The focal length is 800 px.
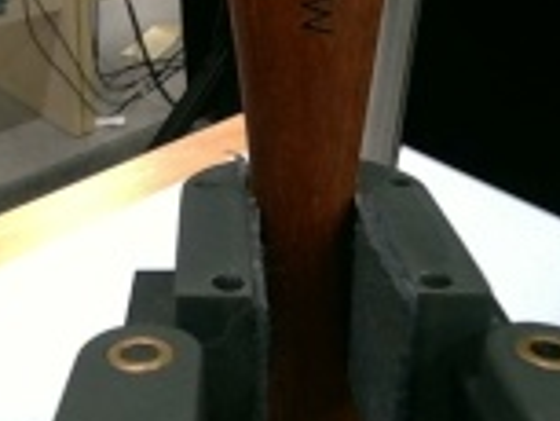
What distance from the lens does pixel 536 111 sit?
1.202 metres

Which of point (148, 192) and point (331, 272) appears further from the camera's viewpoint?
point (148, 192)

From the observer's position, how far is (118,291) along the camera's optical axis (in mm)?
501

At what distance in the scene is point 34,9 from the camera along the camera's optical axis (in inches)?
64.81

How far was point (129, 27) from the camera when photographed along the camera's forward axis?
204.9 cm

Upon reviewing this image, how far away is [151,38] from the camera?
2.124 m

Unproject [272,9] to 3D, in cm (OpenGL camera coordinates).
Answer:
(-0.1, 2.1, -8.4)

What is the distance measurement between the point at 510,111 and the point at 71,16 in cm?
98.8

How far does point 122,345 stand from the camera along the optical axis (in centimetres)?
7.2

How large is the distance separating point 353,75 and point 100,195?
21.57 inches

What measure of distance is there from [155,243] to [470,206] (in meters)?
0.238

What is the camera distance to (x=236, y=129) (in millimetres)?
729

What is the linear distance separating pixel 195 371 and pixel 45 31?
176.6cm

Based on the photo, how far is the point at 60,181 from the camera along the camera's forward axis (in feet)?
5.679

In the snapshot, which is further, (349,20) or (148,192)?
(148,192)

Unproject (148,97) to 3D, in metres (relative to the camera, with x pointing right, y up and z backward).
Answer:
(-0.349, 0.299, -2.065)

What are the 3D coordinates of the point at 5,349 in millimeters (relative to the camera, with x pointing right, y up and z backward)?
(-160, -81, -453)

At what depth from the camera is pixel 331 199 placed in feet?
0.307

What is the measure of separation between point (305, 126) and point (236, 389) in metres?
0.030

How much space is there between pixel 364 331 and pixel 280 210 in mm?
17
